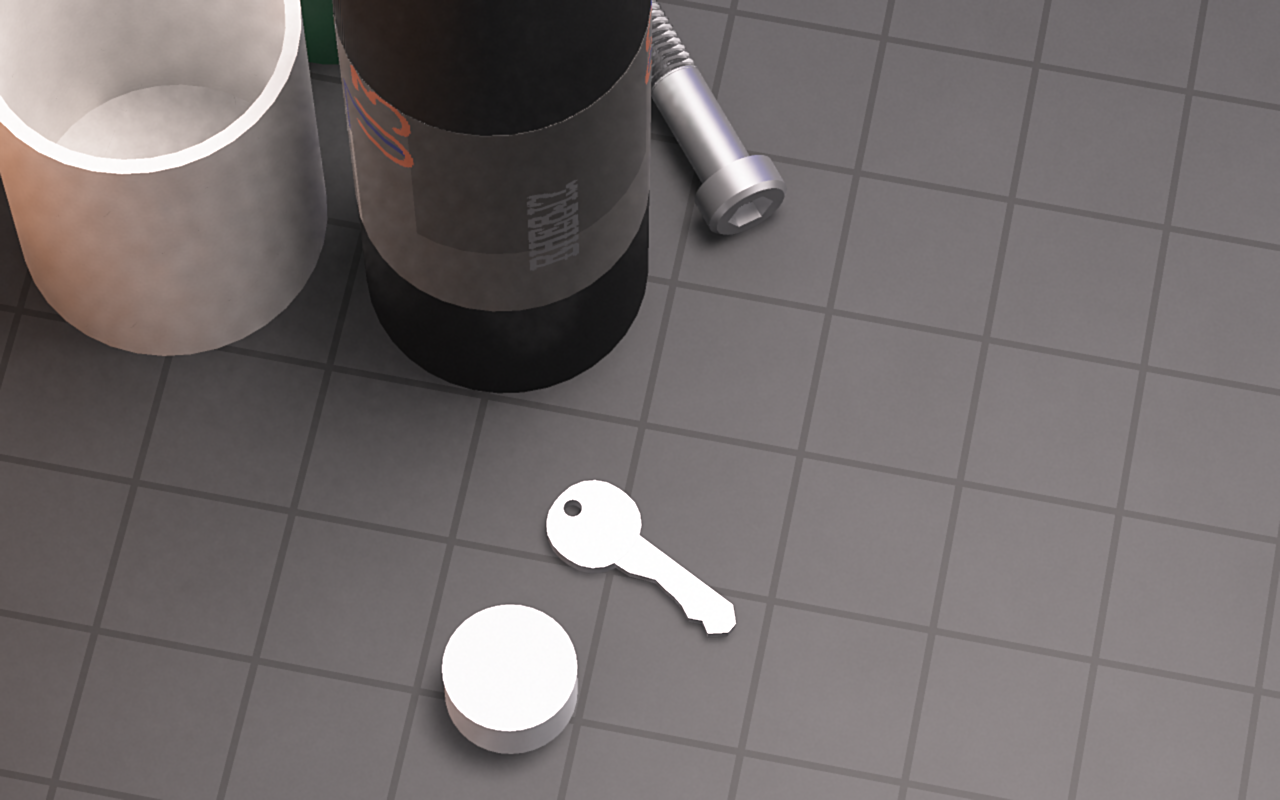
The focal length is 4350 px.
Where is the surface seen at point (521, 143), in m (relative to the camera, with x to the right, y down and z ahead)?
(-0.022, -0.048, 0.810)

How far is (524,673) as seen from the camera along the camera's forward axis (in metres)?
0.870

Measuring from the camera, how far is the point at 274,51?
89.8 cm

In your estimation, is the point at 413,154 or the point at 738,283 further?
the point at 738,283

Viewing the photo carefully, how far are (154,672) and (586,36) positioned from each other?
180 millimetres

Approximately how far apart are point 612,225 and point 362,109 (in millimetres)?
64

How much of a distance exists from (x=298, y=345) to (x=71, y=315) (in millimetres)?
48

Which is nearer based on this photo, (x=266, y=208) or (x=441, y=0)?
(x=441, y=0)

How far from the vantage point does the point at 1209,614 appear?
0.891 meters

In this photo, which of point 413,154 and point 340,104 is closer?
point 413,154

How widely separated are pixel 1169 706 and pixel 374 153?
19.8 centimetres

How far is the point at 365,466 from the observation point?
904mm

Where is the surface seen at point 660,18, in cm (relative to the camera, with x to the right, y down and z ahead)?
(0.4, -8.2, 93.3)

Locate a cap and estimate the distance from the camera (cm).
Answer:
(510, 679), 87.0 cm

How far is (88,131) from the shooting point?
93.2 centimetres

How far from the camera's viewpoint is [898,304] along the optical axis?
3.017 ft

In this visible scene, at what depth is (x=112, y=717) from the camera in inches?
34.67

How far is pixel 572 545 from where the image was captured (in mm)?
893
